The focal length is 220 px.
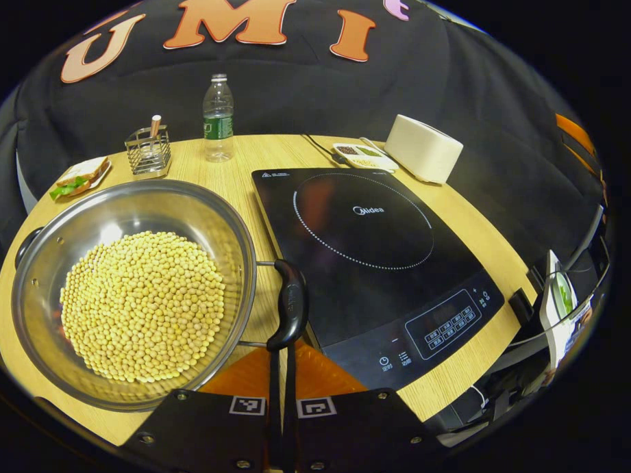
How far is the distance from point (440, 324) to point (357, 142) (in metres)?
0.639

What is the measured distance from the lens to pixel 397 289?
19.1 centimetres

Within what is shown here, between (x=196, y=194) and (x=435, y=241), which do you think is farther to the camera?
(x=435, y=241)

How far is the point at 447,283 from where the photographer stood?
209 mm

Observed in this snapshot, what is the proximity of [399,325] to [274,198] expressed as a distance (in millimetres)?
202

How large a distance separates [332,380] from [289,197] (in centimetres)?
22.3

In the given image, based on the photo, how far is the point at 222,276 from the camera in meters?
0.198

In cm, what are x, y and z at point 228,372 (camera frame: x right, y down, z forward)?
(-4.0, 7.8, 8.4)

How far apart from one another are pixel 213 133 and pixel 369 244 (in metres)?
0.369

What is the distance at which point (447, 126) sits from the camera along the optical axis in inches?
27.40

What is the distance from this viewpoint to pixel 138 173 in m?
0.294

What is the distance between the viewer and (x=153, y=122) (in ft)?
0.736

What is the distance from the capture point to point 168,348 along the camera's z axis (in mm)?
132

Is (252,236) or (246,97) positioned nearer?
(252,236)

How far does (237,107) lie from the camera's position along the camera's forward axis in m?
0.533

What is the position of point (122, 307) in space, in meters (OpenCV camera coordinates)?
(-0.184, 0.080, 0.140)

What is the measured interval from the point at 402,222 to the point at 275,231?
166 mm

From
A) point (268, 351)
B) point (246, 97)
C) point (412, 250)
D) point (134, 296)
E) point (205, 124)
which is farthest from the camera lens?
point (246, 97)

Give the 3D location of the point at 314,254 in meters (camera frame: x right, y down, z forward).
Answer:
(-0.001, 0.019, 0.202)

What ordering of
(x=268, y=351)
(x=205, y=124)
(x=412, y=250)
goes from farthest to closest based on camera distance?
1. (x=205, y=124)
2. (x=412, y=250)
3. (x=268, y=351)

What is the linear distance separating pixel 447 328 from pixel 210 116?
510 millimetres

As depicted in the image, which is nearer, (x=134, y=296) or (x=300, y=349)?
(x=300, y=349)

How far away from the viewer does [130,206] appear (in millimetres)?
194
